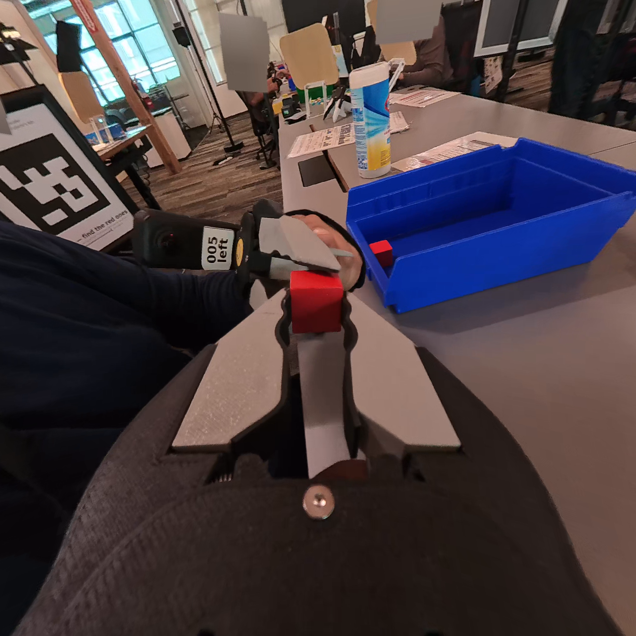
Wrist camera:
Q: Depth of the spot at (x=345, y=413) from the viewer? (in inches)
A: 3.0 in.
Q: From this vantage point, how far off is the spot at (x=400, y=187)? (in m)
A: 0.439 m.
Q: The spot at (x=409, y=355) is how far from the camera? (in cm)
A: 9.1 cm.
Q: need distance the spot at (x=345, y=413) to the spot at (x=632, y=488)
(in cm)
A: 27.6 cm.
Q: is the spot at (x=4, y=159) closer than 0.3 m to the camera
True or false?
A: False.
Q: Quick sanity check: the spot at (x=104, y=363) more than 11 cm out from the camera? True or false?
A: True.
